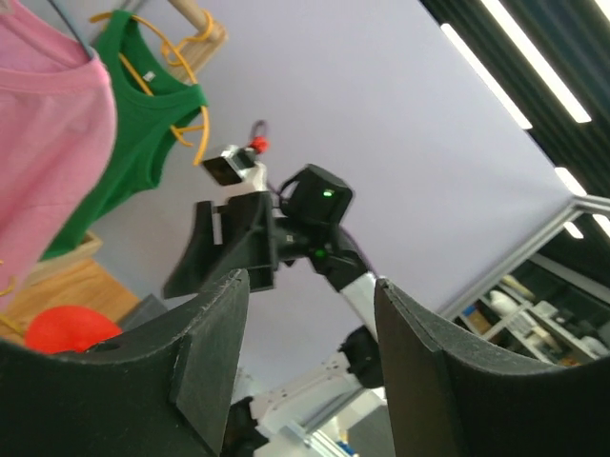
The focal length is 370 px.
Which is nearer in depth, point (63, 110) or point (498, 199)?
point (63, 110)
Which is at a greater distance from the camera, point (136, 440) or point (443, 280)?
point (443, 280)
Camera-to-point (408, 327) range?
around 9.1 centimetres
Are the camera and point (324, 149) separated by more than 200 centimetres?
no
